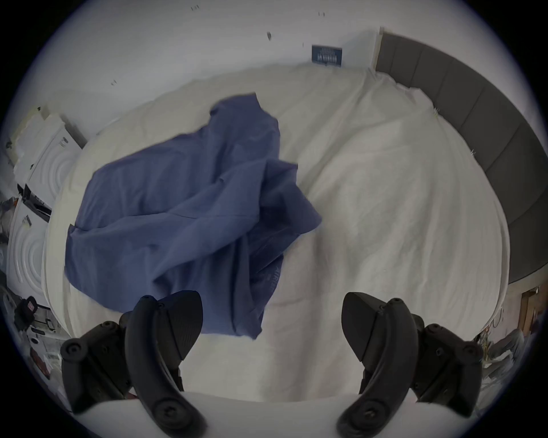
front-most of the point at x=203, y=340, the point at x=155, y=166: the point at x=203, y=340
the point at x=187, y=180 distance from lens: 8.9 inches
viewer distance to the point at x=207, y=178: 8.4 inches
the point at x=405, y=256 depth estimate: 6.3 inches
farther item, the point at x=167, y=134 vs the point at x=301, y=158: the point at x=167, y=134
the point at x=405, y=256 to the point at x=207, y=178 dist: 11.3 inches
